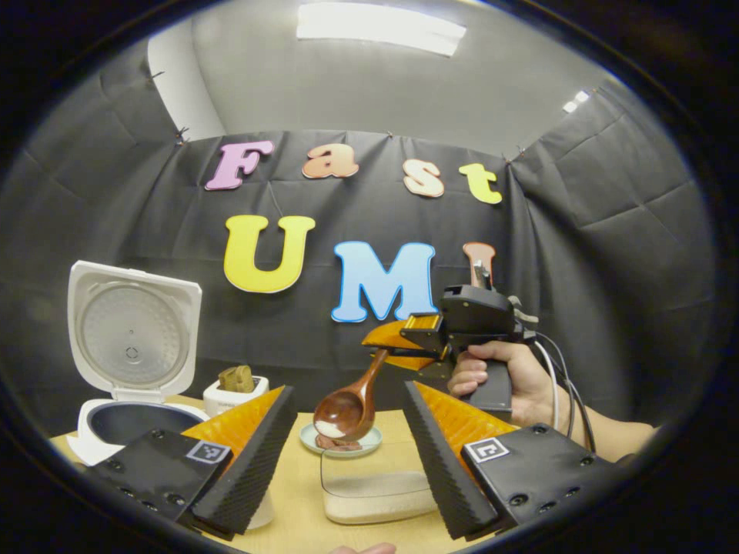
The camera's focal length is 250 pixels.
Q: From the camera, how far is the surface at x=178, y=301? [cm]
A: Its depth is about 32.7 centimeters.
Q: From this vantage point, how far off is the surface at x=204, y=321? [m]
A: Close to 0.736 meters.
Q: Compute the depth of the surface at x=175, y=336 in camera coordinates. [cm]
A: The surface at x=175, y=336 sits about 31.8 centimeters away.
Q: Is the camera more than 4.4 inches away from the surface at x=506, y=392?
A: Yes
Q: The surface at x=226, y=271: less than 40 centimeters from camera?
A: No
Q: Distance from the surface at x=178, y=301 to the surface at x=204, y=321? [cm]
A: ~51.0 centimeters
